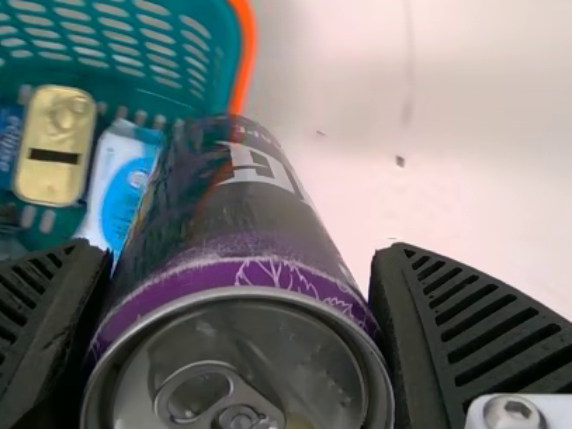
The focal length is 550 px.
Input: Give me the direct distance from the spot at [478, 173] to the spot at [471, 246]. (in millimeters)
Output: about 52 mm
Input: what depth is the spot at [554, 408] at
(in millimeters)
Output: about 69 mm
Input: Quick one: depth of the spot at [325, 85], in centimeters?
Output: about 38.2 cm
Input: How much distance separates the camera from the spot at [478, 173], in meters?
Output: about 0.383 m
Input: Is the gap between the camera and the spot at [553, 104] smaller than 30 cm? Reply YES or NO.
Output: NO
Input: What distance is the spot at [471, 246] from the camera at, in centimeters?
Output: about 37.6 cm
